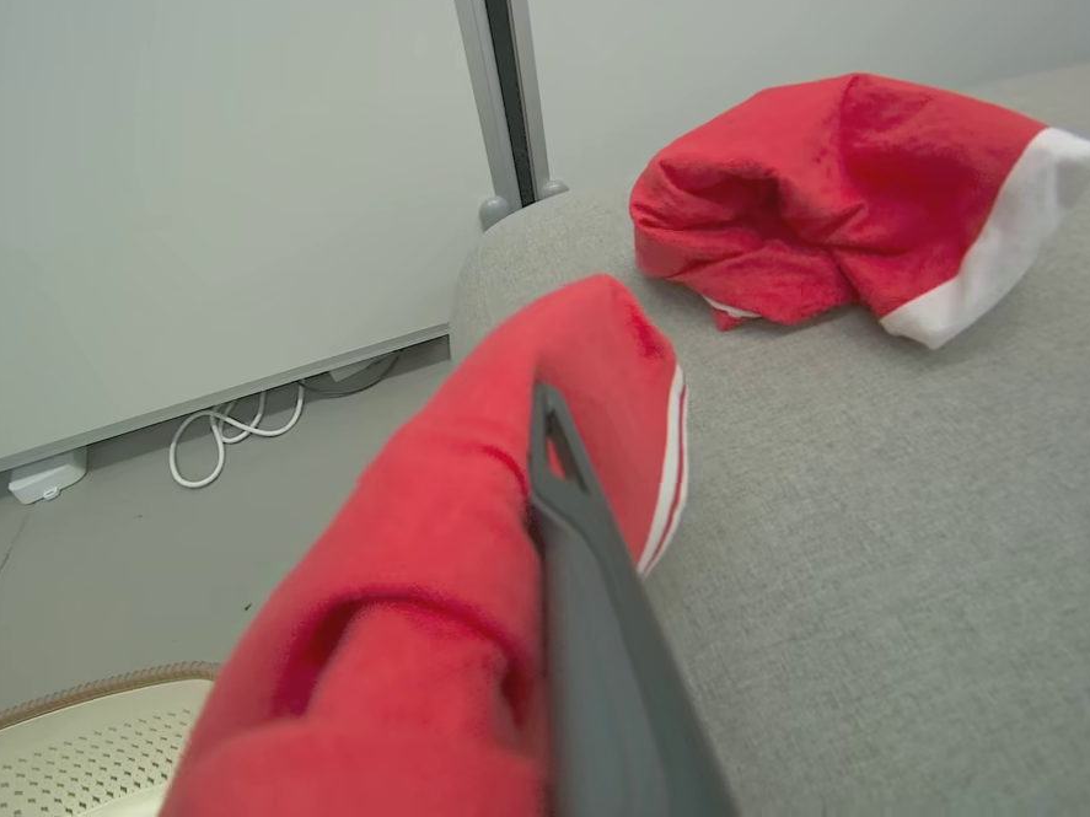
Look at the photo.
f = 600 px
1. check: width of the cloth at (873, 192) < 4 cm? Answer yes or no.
no
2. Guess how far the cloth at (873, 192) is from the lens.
25.9 cm
